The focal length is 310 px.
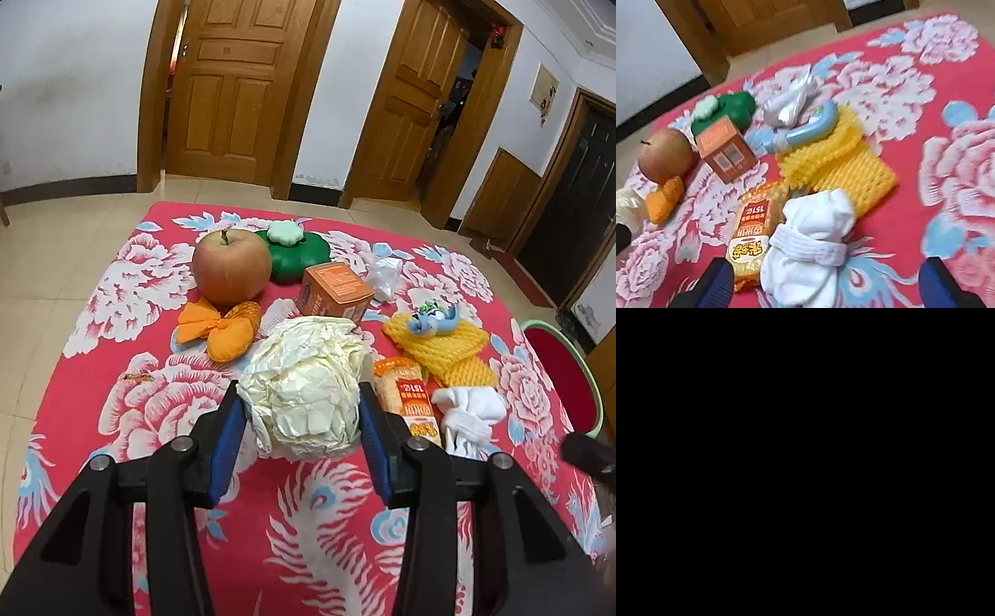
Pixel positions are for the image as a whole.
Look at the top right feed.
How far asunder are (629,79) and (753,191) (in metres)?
2.07

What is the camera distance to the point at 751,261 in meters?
0.21

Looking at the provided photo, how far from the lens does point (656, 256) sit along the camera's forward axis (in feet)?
0.96

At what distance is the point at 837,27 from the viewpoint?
1821mm

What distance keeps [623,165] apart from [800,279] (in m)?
2.06

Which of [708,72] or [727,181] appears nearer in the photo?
[727,181]

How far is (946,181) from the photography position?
22.1 cm

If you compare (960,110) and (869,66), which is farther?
(869,66)

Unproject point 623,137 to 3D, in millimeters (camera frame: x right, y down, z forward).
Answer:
(-1448, -156, 2177)

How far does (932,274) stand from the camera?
0.318ft

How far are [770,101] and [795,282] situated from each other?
0.674ft

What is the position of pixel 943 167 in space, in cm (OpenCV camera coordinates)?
(10.9, 1.0, 23.1)

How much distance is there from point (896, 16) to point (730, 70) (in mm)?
1153

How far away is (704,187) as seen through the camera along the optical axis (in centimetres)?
33.9

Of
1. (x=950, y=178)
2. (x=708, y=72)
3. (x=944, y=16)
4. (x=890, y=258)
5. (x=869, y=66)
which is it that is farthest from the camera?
(x=708, y=72)

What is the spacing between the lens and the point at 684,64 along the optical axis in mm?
1883

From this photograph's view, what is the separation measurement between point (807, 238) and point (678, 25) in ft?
6.18

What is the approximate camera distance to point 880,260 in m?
0.20

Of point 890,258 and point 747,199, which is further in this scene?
point 747,199

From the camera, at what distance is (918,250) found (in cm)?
19.3

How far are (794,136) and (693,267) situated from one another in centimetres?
15.3

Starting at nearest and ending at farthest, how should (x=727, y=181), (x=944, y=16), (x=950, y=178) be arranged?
(x=950, y=178) < (x=727, y=181) < (x=944, y=16)

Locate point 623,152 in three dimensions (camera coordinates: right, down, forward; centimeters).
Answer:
(-133.2, -3.7, 201.1)
